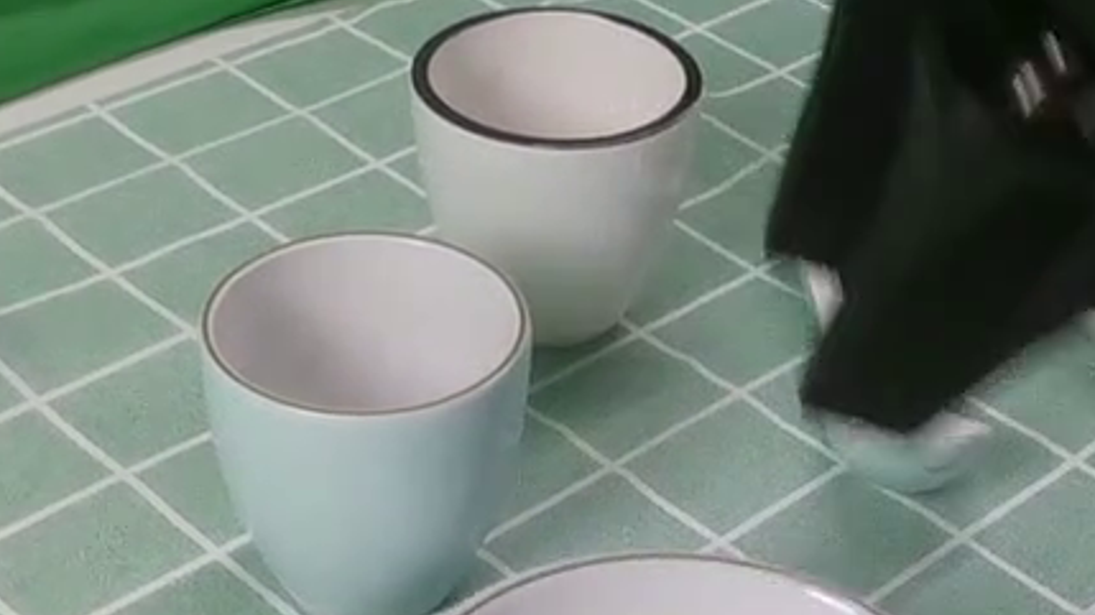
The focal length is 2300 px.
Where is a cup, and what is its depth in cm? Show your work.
Location: (361, 335)
Edge pixels: (213, 432), (519, 432)
Size in pixels = 519 - 213 = 306 px
True size: about 6.7 cm
Distance from the camera = focal length * true size / size in pixels = 2300 * 6.7 / 306 = 50.4 cm
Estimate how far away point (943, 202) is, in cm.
32.0
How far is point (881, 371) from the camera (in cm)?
35.0
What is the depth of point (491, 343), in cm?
53.0
